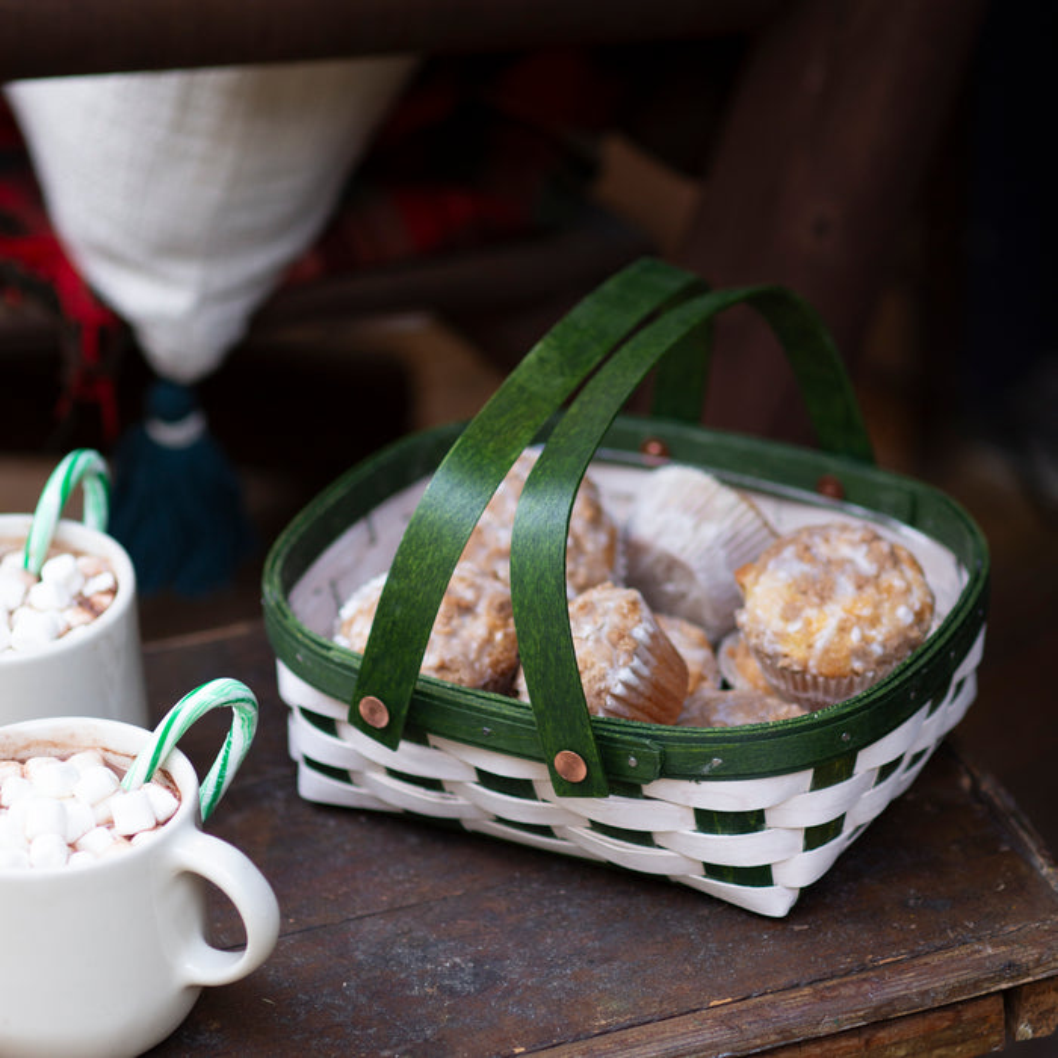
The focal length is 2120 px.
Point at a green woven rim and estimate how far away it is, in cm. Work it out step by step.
Pixel: (637, 736)
Endpoints: (268, 597), (981, 615)
Apparent size = √((981 − 268)² + (615 − 597)²) = 713 px
Real size ≈ 24.9 cm
Distance from the camera = focal length × real size ÷ apparent size = 2120 × 24.9 ÷ 713 = 74.0 cm
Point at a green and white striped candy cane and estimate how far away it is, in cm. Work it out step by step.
Pixel: (185, 721)
Endpoints: (127, 789), (253, 692)
Apparent size = √((253 − 127)² + (789 − 692)²) = 159 px
Real size ≈ 5.0 cm
Distance from the camera = focal length × real size ÷ apparent size = 2120 × 5.0 ÷ 159 = 66.7 cm
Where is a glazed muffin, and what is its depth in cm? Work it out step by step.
Pixel: (832, 611)
Endpoints: (747, 646), (924, 573)
Apparent size = √((924 − 747)² + (646 − 573)²) = 191 px
Real size ≈ 6.8 cm
Distance from the camera = focal length × real size ÷ apparent size = 2120 × 6.8 ÷ 191 = 75.5 cm
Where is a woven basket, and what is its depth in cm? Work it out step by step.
Pixel: (632, 768)
Endpoints: (263, 605), (983, 617)
Apparent size = √((983 − 263)² + (617 − 605)²) = 720 px
Real size ≈ 24.7 cm
Distance from the camera = focal length × real size ÷ apparent size = 2120 × 24.7 ÷ 720 = 72.7 cm
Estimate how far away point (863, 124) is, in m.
1.057
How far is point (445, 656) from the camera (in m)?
0.748
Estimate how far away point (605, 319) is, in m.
0.758
